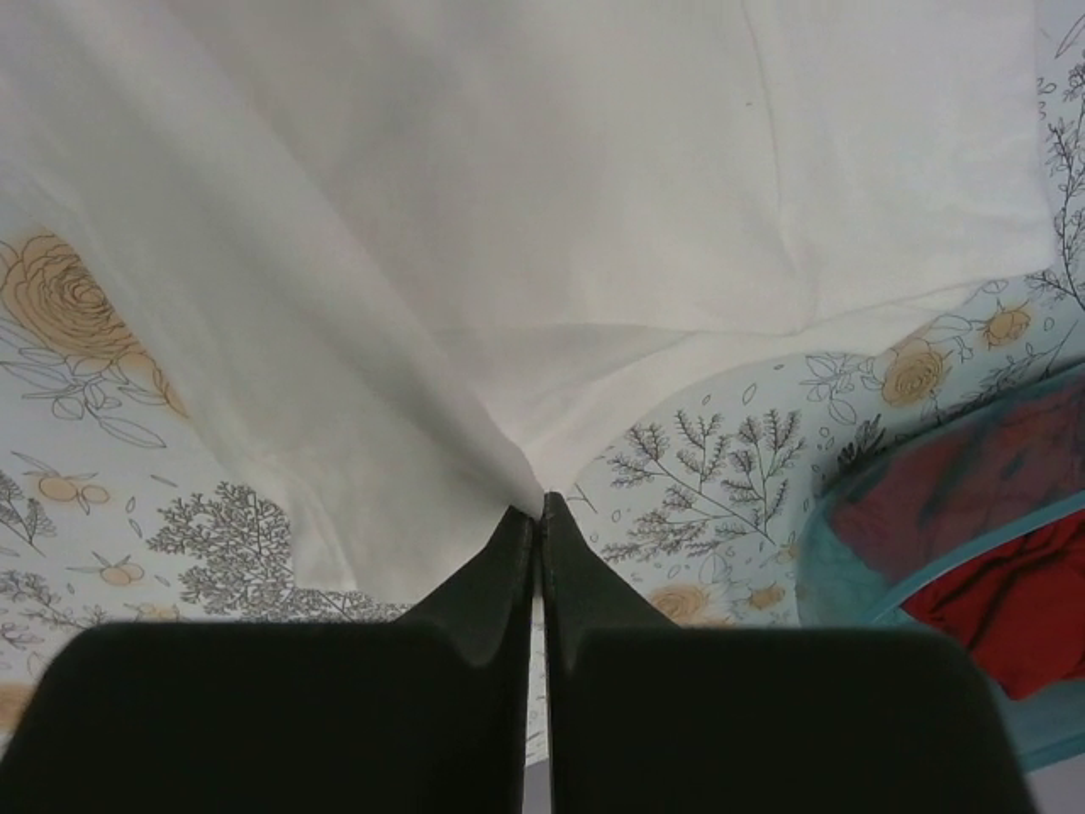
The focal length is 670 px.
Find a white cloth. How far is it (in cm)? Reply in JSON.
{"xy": [419, 241], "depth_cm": 19.3}
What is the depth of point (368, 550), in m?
0.218
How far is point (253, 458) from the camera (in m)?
0.201
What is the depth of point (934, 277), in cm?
23.8
